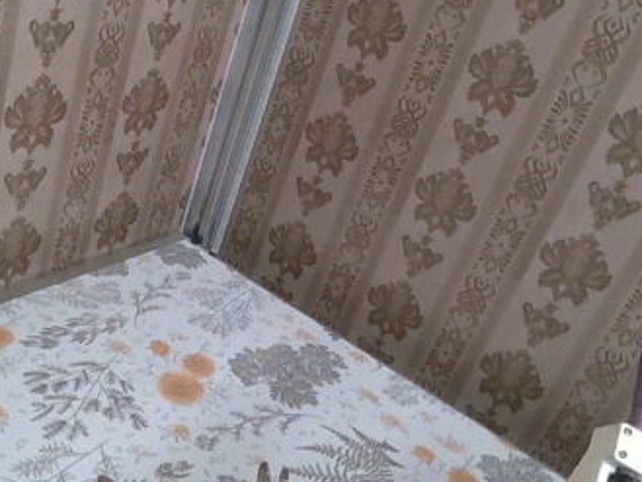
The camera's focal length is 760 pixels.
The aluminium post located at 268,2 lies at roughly 0.82 m from the camera.
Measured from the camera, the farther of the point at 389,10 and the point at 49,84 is the point at 389,10.
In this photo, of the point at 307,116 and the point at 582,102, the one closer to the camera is the point at 582,102.
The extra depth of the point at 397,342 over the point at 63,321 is 0.20 m.
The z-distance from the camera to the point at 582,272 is 0.75 m.
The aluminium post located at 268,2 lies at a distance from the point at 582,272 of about 0.42 m.
